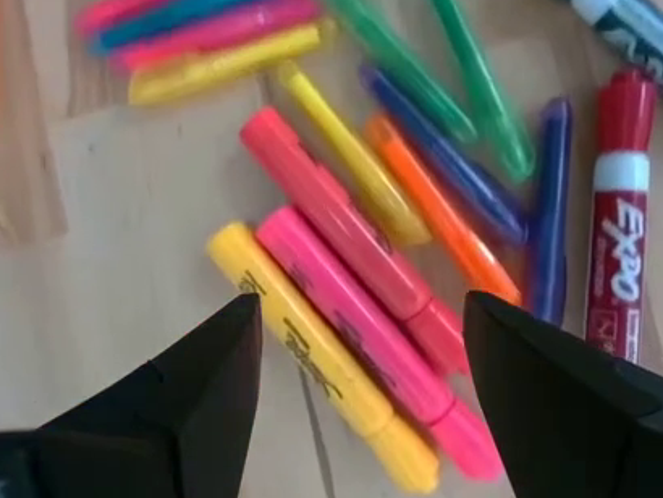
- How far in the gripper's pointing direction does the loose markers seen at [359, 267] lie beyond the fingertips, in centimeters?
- about 7.6 cm
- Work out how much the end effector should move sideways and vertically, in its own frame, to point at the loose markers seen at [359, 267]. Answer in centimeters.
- right: 0.3 cm, down: 2.3 cm
